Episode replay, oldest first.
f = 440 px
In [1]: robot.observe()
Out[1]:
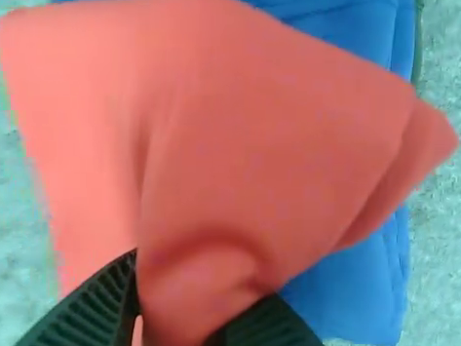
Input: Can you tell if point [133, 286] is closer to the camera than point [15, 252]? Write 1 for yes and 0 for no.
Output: 1
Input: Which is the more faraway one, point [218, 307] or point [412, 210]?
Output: Point [412, 210], by depth.
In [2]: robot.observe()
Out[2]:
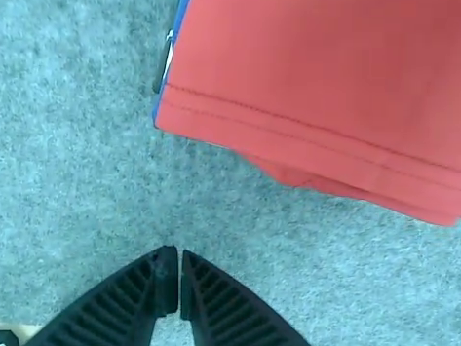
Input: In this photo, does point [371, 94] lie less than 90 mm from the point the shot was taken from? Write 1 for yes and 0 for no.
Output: 0
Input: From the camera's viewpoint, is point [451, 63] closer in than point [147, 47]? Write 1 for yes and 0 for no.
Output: 1
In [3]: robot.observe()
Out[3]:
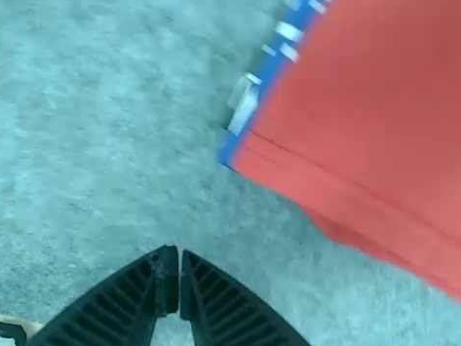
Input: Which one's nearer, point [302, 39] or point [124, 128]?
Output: Pretty sure it's point [302, 39].
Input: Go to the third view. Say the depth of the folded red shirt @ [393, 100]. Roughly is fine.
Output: It's roughly 178 mm from the lens.
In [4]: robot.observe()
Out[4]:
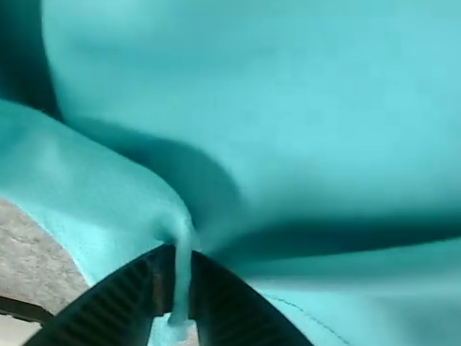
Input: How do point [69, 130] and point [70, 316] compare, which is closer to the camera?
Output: That's point [70, 316].
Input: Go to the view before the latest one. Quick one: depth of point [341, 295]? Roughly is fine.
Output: Its depth is about 262 mm.
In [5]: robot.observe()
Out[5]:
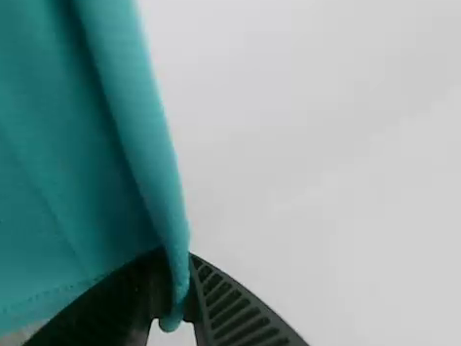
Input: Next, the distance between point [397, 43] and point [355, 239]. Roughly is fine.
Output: I get 187 mm.
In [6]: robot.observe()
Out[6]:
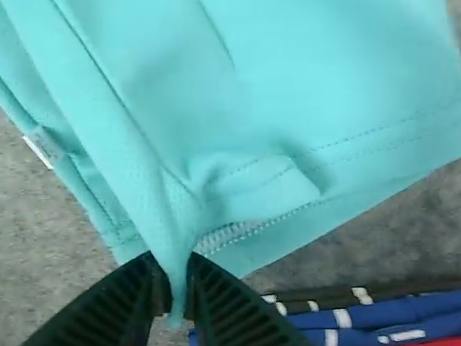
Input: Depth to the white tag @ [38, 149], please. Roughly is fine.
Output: It's roughly 152 mm from the lens.
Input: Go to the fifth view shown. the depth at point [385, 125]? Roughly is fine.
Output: Depth: 425 mm.
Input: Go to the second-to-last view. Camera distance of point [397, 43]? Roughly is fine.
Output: Maybe 405 mm.
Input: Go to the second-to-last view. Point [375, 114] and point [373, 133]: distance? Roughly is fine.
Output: Close to 18 mm.
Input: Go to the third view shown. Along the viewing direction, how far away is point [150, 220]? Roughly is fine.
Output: Roughly 236 mm from the viewpoint.
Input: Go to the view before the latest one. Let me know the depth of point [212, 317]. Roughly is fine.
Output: The depth is 102 mm.
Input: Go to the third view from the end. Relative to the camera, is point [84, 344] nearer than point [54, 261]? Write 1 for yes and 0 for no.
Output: 1
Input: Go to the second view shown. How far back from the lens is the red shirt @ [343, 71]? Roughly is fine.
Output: That's 169 mm.
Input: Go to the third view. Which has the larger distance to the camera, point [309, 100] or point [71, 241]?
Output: Point [71, 241] is farther.
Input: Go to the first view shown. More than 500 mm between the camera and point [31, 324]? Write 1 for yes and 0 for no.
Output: 0
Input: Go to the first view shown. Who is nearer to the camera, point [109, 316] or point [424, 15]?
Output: Point [109, 316], by the look of it.
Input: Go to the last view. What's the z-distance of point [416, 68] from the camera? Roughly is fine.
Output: 156 mm or so.
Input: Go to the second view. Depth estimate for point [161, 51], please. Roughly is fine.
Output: Maybe 207 mm.
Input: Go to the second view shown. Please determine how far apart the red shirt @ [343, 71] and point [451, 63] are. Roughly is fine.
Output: Somewhere around 38 mm.
